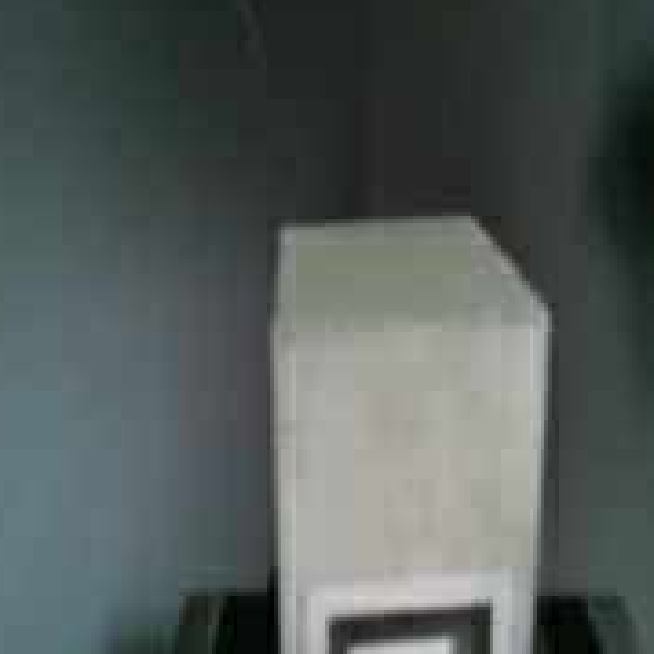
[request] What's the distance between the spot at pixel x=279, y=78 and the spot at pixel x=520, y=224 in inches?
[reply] About 2 inches apart.
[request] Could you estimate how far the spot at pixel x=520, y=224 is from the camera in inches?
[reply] About 4 inches.
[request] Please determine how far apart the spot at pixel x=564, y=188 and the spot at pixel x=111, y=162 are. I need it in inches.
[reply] I'd say 3 inches.
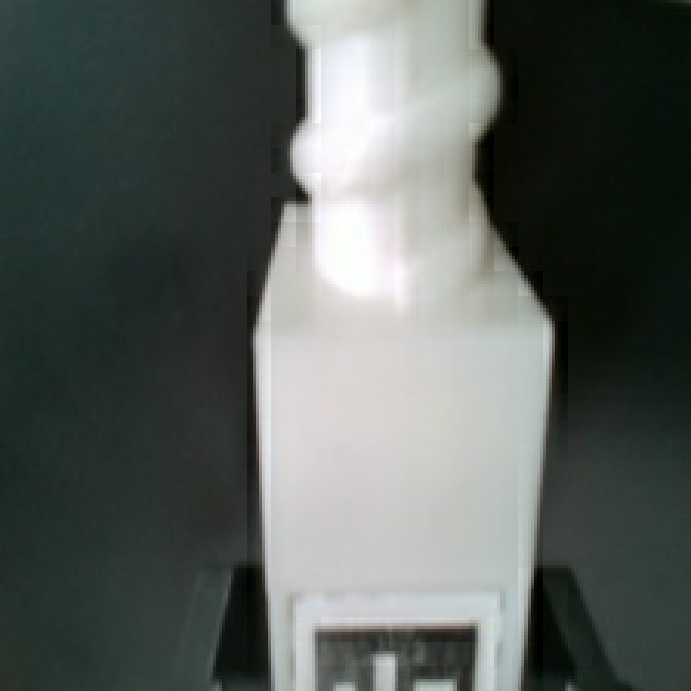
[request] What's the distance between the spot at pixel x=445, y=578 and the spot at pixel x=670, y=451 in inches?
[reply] About 2 inches apart.
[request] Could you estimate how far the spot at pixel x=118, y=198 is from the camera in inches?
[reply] About 3 inches.
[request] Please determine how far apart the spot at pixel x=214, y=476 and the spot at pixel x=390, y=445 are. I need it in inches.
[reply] I'd say 2 inches.
